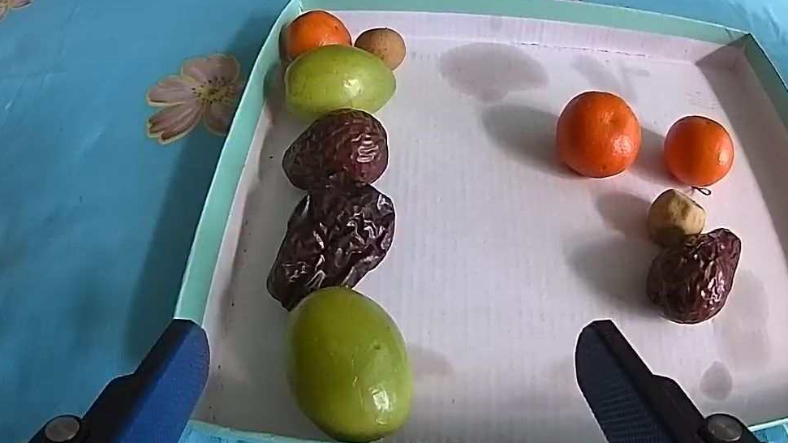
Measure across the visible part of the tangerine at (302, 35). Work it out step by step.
Physical size ~ 3.4 cm
Endpoints: (280, 43), (343, 23)
Apparent size = sqrt((343 - 280)**2 + (43 - 23)**2) = 66 px
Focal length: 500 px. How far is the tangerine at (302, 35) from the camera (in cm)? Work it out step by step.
Distance from the camera = focal length * physical size / apparent size = 500 * 3.4 / 66 = 25.8 cm
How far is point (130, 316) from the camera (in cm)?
18.1
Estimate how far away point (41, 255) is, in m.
0.197
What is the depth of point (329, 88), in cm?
21.8
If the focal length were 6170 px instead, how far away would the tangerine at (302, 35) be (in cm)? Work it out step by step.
Distance from the camera = focal length * physical size / apparent size = 6170 * 3.4 / 66 = 317.8 cm
